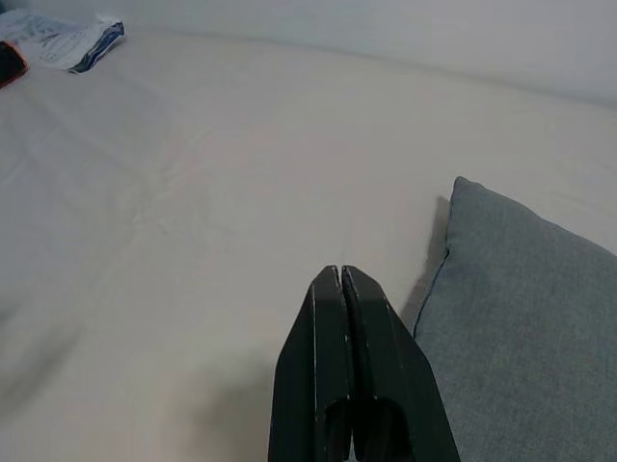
Question: Could you estimate how far the spot at (x=174, y=148) is from the camera, in centimeters?
Answer: 56.4cm

Question: Based on this photo, what's the distance between the spot at (x=174, y=148) and the spot at (x=308, y=188), in centimeters?
Answer: 20.7cm

Question: What's the z-distance of the spot at (x=281, y=418) from the camera, in centimeters?
Answer: 6.4cm

Question: What is the distance between the camera and the spot at (x=27, y=139), in centimeters?
Answer: 60.6cm

Question: What's the depth to the spot at (x=308, y=188), in centimeters?
Answer: 51.1cm

Question: How far away does the spot at (x=419, y=188) sit from the point where this was shot, in centimeters?
Answer: 52.4cm

Question: Length of the straight line joining the spot at (x=142, y=215) and the spot at (x=419, y=188), in centimeters?
Answer: 35.4cm

